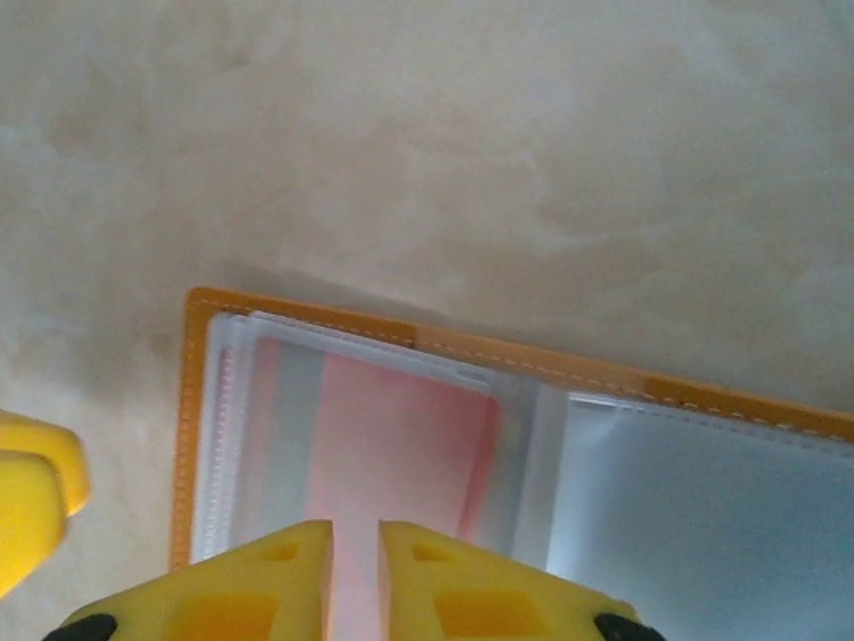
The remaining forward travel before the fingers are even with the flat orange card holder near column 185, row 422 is 67 mm.
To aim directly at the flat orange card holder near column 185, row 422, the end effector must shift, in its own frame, down.
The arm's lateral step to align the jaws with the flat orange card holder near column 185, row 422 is 45 mm left.
